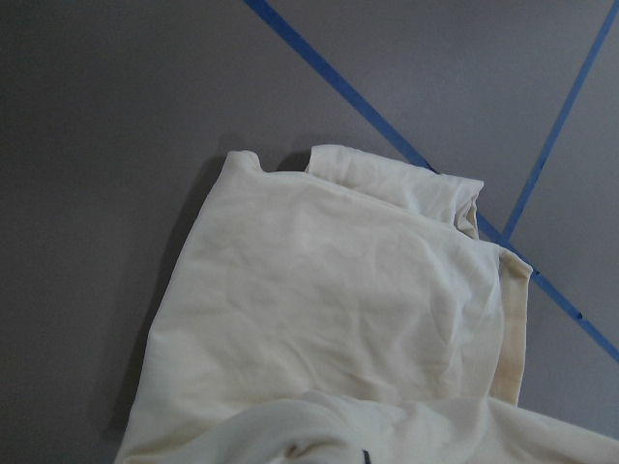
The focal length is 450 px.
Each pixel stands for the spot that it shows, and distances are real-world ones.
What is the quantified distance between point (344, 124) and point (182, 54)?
0.365ft

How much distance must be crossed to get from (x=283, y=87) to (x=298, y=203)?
0.249ft

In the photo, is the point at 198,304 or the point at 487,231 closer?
the point at 198,304

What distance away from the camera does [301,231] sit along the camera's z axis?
273 millimetres

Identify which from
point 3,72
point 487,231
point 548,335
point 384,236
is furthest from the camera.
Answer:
point 548,335

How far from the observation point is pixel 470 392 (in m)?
0.347

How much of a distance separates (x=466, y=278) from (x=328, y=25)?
20.9 centimetres

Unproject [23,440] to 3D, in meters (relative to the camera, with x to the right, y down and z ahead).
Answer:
(-0.147, 0.106, 0.229)

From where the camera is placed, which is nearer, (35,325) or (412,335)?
(35,325)

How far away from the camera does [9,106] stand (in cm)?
22.1

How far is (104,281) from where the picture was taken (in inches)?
9.58

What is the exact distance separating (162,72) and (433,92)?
0.641 feet

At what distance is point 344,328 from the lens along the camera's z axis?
11.36 inches

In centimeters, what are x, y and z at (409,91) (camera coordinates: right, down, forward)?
(7.2, -10.4, 32.7)

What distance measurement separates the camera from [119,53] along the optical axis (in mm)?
242

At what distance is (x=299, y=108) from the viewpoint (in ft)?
0.949

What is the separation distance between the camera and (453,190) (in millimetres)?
334

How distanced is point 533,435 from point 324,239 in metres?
0.172

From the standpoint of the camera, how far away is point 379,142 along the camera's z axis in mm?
317

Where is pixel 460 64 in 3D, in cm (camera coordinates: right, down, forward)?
(11.6, -13.2, 34.7)

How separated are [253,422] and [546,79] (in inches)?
14.68

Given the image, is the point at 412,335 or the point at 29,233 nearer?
the point at 29,233

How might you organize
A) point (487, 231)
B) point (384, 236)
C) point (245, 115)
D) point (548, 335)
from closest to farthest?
point (245, 115)
point (384, 236)
point (487, 231)
point (548, 335)
